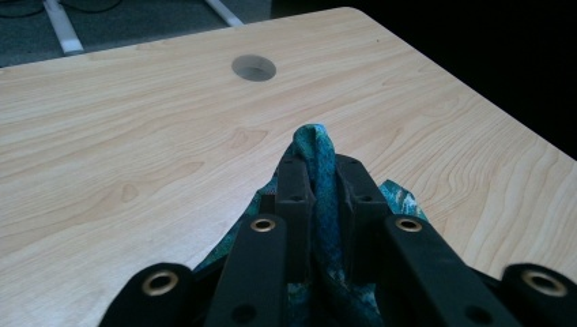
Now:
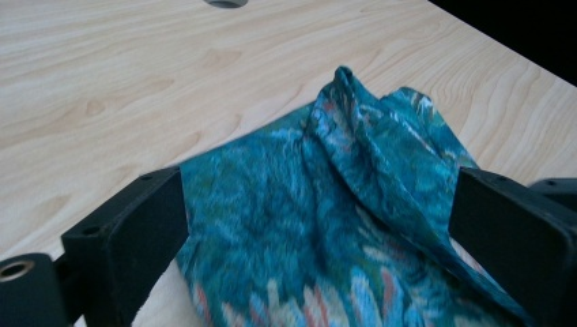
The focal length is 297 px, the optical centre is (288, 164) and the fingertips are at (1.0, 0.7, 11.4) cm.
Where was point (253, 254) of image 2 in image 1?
out of view
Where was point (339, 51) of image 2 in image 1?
[361, 130]
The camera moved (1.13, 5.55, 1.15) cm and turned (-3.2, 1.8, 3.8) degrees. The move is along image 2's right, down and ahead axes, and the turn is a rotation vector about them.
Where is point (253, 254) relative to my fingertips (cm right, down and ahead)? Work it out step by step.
Same point in image 1: out of view, so can't triangulate
Depth ≈ 14.5 cm
Right of the camera = (x − centre x) × depth / focal length = (253 − 288) × 14.5 / 297 = -1.7 cm
Down from the camera = (y − centre y) × depth / focal length = (254 − 164) × 14.5 / 297 = 4.4 cm
From the fingertips = (right, down, depth) − fingertips = (-1.7, 4.4, 14.5) − (1.0, 0.7, 11.4) = (-2.7, 3.7, 3.1) cm
Would the fingertips close on that exact spot? no
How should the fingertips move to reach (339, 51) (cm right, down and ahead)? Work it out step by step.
Same point in image 1: (361, 130)
Lens distortion: small
Without the rotation = (361, 130) rotated by (3.2, -1.8, -3.8) degrees = (349, 109)
Shift in y = 109 − 51 = 58 px
Pixels from centre = 109 − 164 = -55 px
Depth = (focal length × move down − pixels from centre × move ahead) / shift = (297 × 5.55 − (-55) × 1.15) / 58 = (1648.35 − (-63.25)) / 58 = 1711.6 / 58 = 29.5 cm
Right of the camera = (x − centre x) × depth / focal length = (339 − 288) × 29.5 / 297 = 5.1 cm
Down from the camera = (y − centre y) × depth / focal length = (51 − 164) × 29.5 / 297 = -11.2 cm
From the fingertips = (right, down, depth) − fingertips = (5.1, -11.2, 29.5) − (1.0, 0.7, 11.4) = (4.1, -11.9, 18.1) cm
Would the fingertips close on that exact spot? no
